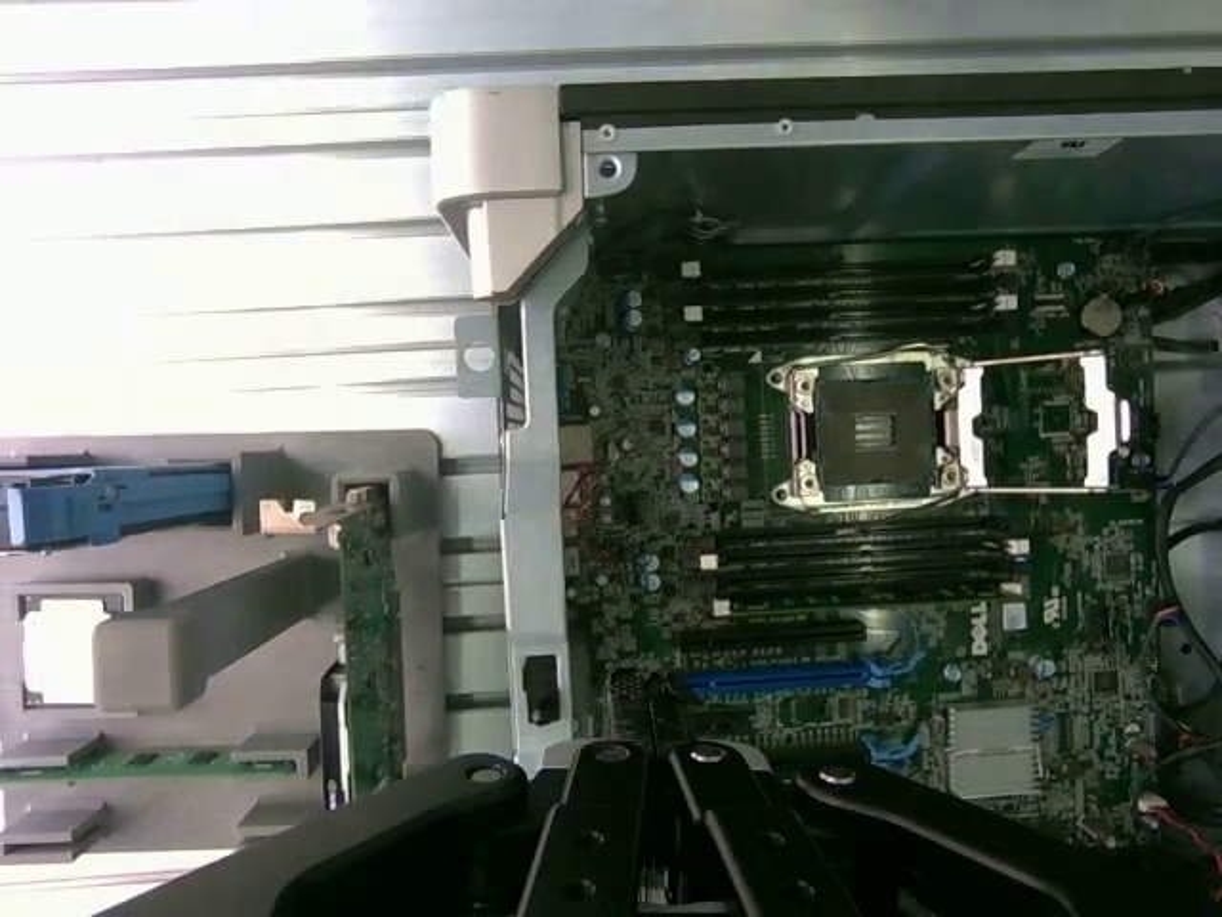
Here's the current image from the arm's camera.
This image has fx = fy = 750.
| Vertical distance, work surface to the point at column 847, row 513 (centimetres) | 1.7 |
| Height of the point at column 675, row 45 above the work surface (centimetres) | 0.0 |
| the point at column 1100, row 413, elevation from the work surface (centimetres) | 6.1 |
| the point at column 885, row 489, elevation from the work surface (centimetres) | 1.7 |
